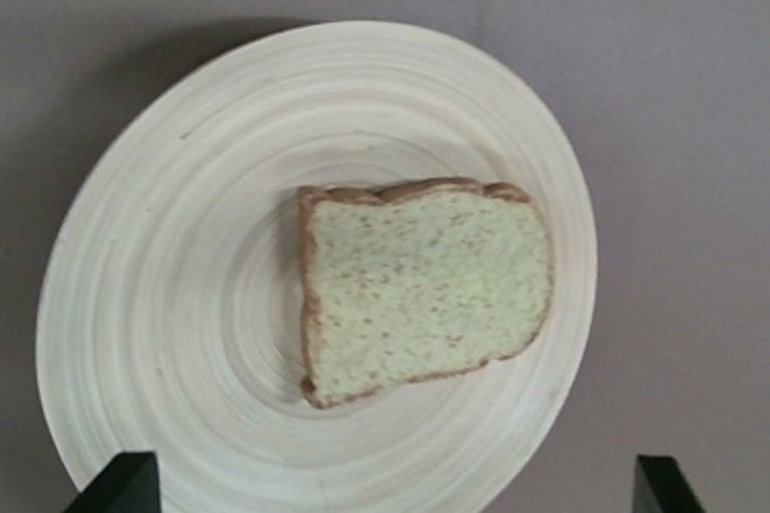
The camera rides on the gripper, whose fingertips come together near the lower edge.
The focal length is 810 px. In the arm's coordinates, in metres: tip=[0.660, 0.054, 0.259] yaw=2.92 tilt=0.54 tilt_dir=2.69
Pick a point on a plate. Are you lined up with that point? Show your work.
Plate: pixel (172, 294)
Going straight down, the gripper lands at: (158, 247)
Offset right in the picture ≈ 0.005 m
Offset up in the picture ≈ -0.027 m
Picture right, in the arm's axes = (cos(yaw), sin(yaw)) = (cos(2.92), sin(2.92)) = (-0.976, 0.220)
Picture up, in the arm's axes = (-sin(yaw), cos(yaw)) = (-0.220, -0.976)
Move = offset right × picture right + offset up × picture up = 0.005 × (-0.976, 0.220) + (-0.027) × (-0.220, -0.976) = (0.001, 0.027) m
Target = tip + move = (0.660, 0.054) + (0.001, 0.027) = (0.661, 0.081) m
Length of the move = √(0.001² + 0.027²) = 0.027 m
Lined up (within 0.02 m)? 0.027 ≥ 0.02, so no
